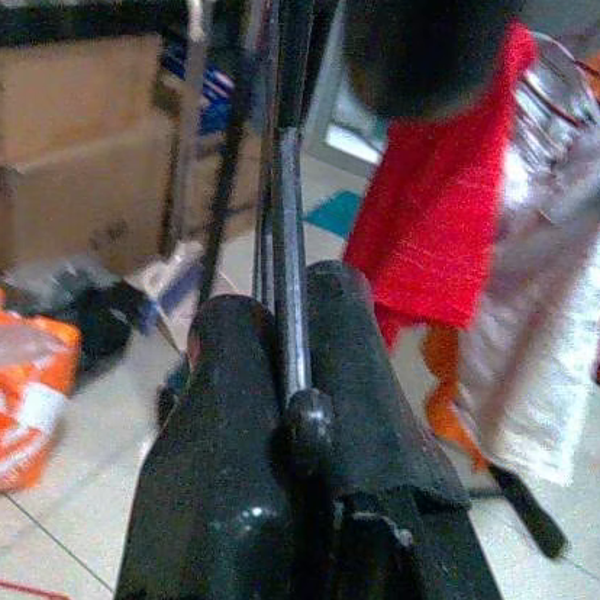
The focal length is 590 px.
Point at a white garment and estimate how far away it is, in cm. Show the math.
Pixel: (571, 205)
Edges: (512, 469), (593, 126)
Span in pixels = sqrt((593 - 512)^2 + (469 - 126)^2) = 352 px
True span ≈ 41.8 cm
Depth = focal length * true span / span in pixels = 590 * 41.8 / 352 = 70.1 cm
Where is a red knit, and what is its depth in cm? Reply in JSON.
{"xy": [421, 241], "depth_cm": 65.8}
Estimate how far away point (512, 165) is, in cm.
78.8
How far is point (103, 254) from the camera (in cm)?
130.7
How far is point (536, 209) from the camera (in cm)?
71.1
